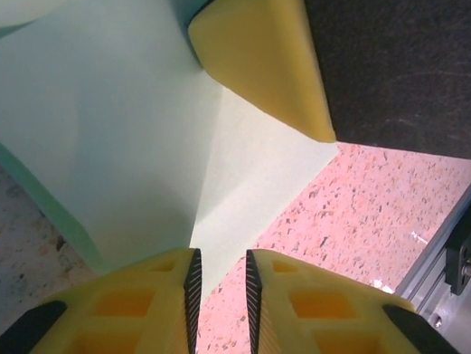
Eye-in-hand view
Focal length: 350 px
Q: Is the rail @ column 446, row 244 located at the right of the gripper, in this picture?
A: yes
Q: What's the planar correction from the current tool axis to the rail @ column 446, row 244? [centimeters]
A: Move 17.6 centimeters to the right and 12.9 centimeters down.
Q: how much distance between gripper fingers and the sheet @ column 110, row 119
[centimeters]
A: Estimated at 4.8 centimeters.
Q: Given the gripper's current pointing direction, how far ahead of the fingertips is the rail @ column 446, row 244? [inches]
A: Still 5.6 inches.
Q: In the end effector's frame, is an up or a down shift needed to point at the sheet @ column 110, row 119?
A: The gripper should go up.
